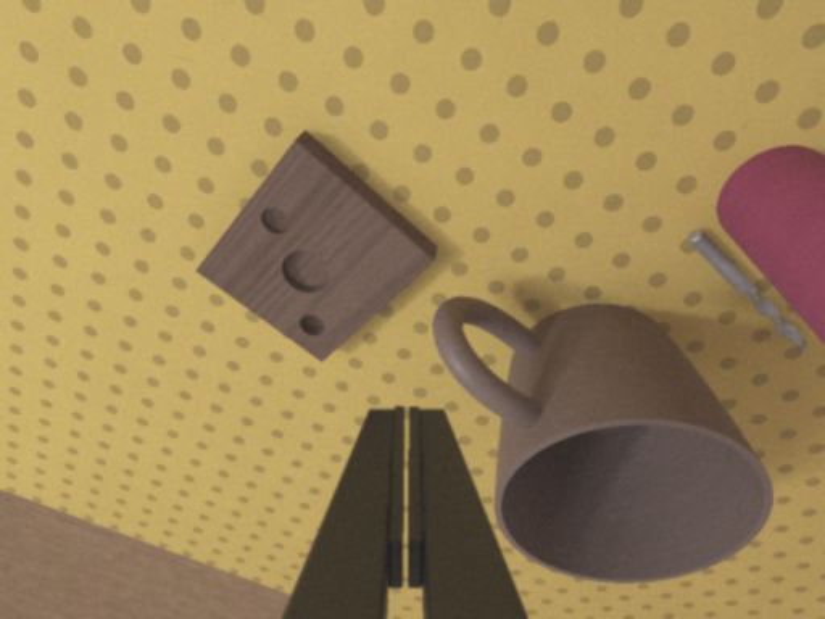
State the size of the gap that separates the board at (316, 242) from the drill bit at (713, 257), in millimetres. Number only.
88
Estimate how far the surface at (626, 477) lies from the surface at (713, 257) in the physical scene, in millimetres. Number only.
95
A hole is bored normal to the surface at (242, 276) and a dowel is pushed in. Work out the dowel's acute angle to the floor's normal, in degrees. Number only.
0
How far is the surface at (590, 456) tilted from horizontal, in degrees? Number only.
82
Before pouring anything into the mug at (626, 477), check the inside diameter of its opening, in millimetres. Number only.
78
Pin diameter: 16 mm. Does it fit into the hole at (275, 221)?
no
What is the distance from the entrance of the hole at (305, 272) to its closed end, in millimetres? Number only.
5
